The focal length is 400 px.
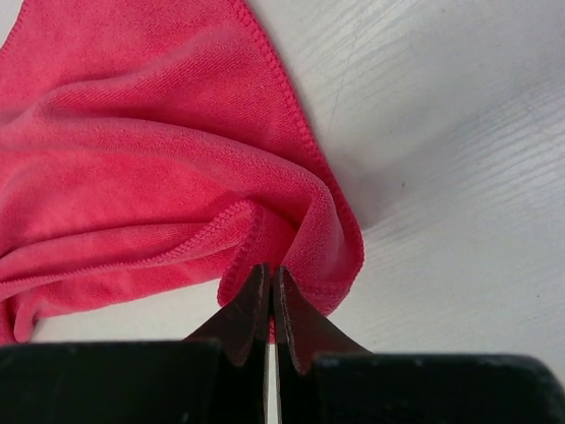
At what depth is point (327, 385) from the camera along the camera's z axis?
3.2 cm

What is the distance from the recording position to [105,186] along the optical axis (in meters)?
0.25

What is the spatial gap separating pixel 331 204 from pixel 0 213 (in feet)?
0.78

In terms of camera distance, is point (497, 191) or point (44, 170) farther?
point (44, 170)

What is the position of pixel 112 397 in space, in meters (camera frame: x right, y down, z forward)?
(-0.013, 0.015, 0.031)

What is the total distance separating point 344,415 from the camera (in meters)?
0.03

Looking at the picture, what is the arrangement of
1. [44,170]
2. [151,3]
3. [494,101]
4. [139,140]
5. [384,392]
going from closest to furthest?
[384,392], [494,101], [151,3], [139,140], [44,170]

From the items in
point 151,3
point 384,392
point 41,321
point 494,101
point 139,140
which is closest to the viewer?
point 384,392

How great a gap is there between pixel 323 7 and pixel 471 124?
7.9 cm

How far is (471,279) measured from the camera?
7.68 inches

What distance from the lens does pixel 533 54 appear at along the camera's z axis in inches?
6.03

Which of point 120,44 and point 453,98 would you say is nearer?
point 453,98

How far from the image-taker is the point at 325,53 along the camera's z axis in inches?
6.96

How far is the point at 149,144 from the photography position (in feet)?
0.72

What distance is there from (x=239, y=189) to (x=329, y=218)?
0.05 meters

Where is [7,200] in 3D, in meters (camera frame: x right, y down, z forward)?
(-0.191, -0.008, 0.273)

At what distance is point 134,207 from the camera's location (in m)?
0.25

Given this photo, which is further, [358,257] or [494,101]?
[358,257]

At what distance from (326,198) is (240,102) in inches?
2.51

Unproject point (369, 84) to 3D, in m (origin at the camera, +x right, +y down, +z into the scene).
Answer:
(0.037, -0.055, 0.176)

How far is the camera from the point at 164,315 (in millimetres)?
276

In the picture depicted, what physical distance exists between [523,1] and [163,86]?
159mm

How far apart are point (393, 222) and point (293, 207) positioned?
2.00 inches
